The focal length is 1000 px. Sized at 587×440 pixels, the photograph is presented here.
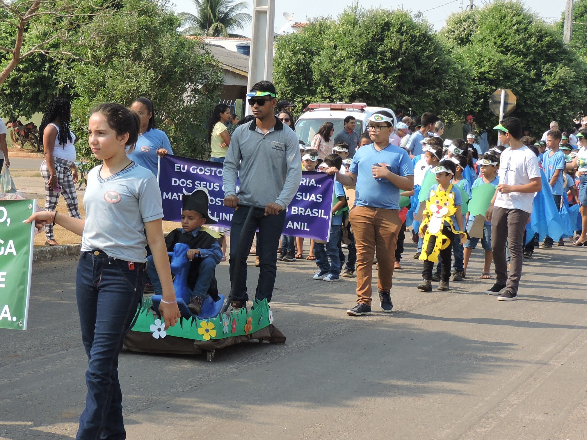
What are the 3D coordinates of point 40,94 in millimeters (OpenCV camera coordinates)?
(-10290, -5104, 39773)

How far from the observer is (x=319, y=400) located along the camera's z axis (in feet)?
23.1

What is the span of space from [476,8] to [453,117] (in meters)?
11.0

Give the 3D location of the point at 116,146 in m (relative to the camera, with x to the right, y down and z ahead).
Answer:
(-0.91, -0.38, 5.09)

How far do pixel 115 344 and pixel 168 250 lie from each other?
11.3ft

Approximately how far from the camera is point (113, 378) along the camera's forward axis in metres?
5.12

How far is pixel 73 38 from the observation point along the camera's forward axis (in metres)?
14.8

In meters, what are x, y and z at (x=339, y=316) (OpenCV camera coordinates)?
(0.47, 0.99, 10.26)

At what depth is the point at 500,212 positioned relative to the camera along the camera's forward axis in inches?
461

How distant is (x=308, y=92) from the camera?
38334 mm

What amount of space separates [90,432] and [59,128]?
26.5 feet

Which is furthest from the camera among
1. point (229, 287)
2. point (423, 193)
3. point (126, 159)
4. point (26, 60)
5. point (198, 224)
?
point (26, 60)

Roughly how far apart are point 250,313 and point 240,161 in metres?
1.44

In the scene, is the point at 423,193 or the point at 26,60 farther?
the point at 26,60

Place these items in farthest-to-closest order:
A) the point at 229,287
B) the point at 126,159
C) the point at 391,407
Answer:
the point at 229,287 > the point at 391,407 > the point at 126,159

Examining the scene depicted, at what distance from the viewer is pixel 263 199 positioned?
28.9ft

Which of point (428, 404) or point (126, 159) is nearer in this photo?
point (126, 159)

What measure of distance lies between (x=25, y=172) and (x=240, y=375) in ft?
71.3

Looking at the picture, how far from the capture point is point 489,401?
24.1ft

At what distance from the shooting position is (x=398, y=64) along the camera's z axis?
3750cm

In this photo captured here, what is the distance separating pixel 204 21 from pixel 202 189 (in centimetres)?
5670

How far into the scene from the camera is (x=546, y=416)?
23.1 ft

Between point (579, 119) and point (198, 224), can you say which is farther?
point (579, 119)
